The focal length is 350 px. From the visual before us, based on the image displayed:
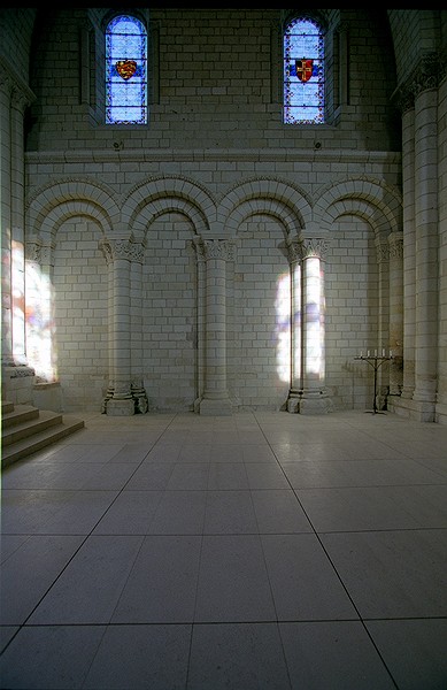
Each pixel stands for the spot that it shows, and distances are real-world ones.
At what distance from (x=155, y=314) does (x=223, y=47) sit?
610 cm

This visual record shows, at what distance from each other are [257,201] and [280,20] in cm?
411

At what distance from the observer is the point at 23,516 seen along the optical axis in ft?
9.29

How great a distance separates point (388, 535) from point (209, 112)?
8.55m

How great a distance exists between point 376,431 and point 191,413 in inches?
146

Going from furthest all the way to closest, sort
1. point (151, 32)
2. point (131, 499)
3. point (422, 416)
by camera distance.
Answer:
point (151, 32), point (422, 416), point (131, 499)

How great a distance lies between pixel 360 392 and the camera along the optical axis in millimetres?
8016

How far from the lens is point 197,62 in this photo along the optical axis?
7852 millimetres

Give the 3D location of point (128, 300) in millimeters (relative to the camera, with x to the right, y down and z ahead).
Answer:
(-2070, -960, 7695)

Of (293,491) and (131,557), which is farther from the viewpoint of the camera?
(293,491)

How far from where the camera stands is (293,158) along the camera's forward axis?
7.66 metres

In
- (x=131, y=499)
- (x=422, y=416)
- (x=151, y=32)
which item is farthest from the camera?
(x=151, y=32)

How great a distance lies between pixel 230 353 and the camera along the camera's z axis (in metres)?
7.87

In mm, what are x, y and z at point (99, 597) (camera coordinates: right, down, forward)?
(-663, 1346, 1893)

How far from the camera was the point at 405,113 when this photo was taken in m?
7.35

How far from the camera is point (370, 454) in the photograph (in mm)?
4414

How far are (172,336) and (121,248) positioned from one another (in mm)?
2168

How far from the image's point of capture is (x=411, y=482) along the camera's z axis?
348 cm

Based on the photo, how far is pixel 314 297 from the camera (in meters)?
7.57

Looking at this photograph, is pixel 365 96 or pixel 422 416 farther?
pixel 365 96

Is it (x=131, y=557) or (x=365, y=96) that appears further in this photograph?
(x=365, y=96)

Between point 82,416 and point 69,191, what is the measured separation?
4.84 meters

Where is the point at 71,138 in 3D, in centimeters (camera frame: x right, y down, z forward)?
(-334, -454, 781)
